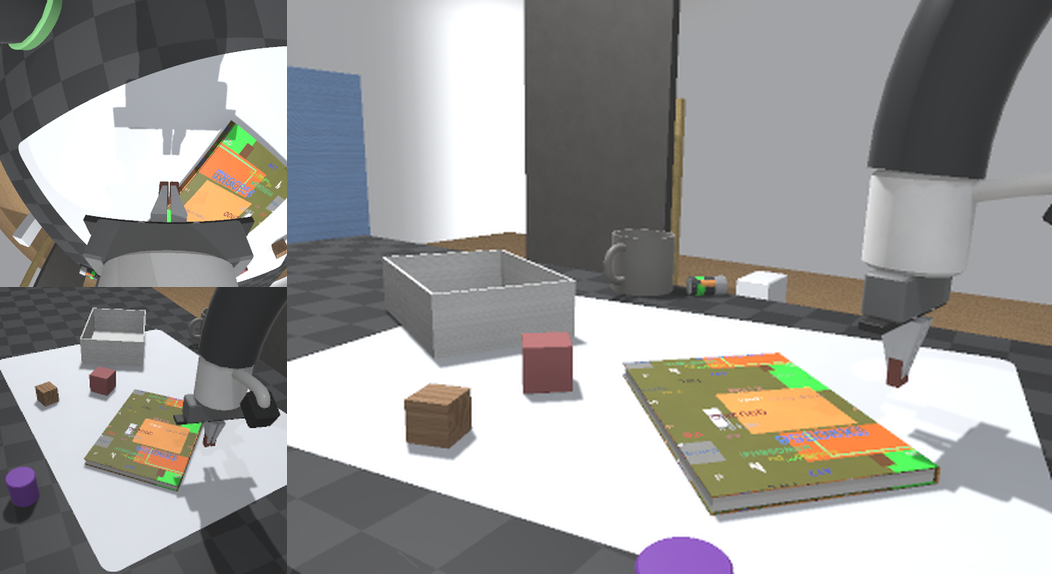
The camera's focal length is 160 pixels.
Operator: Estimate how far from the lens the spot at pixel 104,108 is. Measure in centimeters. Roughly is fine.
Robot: 16 cm
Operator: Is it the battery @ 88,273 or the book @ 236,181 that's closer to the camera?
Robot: the book
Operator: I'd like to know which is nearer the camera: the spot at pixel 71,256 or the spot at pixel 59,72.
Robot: the spot at pixel 59,72
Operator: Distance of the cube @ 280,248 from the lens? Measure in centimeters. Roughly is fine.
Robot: 19 cm
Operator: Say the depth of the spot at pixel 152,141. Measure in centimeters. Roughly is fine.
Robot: 17 cm
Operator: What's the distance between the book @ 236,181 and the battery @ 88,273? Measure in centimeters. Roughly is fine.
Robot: 44 cm
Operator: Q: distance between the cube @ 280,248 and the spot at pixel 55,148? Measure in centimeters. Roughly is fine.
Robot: 44 cm
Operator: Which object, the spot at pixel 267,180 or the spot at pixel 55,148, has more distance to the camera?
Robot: the spot at pixel 55,148
